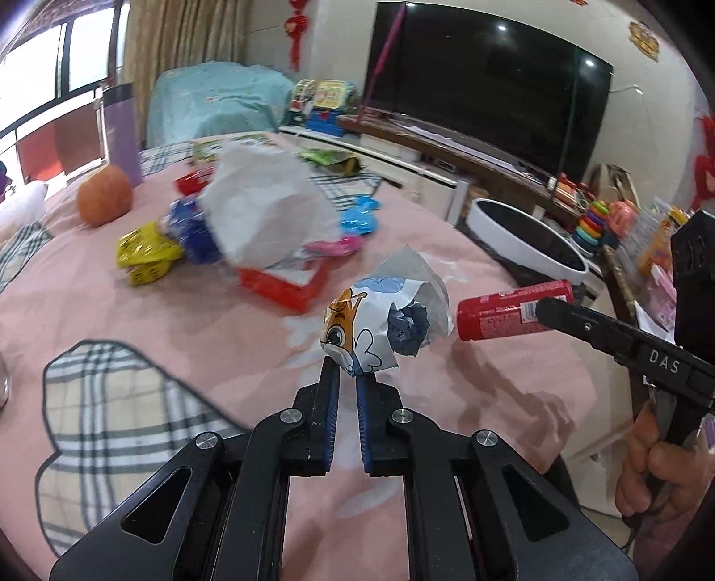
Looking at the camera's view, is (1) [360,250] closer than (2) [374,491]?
No

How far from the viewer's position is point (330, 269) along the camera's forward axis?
24.3 cm

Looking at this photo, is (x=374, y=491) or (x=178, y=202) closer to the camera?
(x=374, y=491)

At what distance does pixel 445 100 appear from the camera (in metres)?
1.023

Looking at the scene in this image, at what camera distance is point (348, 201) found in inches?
14.16

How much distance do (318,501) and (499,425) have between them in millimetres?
127

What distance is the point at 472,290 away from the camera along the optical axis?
0.830ft

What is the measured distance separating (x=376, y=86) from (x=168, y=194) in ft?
4.413

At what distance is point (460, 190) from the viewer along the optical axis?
1.069 meters

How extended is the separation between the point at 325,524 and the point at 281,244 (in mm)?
173

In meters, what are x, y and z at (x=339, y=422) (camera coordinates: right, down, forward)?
(-0.003, 0.074, 0.147)

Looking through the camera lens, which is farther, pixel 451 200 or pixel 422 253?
pixel 451 200

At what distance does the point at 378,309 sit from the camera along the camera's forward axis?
0.103m

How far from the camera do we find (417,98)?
1097mm

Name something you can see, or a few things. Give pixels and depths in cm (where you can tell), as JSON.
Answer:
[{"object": "white crumpled bag", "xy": [264, 210], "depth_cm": 15.6}, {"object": "red box", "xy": [286, 286], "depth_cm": 19.6}, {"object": "orange", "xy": [105, 201]}, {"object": "TV", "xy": [487, 90], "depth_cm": 86.4}, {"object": "crumpled white-and-blue snack wrapper", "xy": [384, 326], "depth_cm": 9.9}, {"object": "yellow packet", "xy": [148, 259], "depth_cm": 19.1}]

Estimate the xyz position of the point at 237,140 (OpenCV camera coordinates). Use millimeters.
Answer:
(-219, -315, 471)

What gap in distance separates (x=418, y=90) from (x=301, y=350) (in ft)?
4.722

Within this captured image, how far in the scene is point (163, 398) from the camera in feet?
0.449
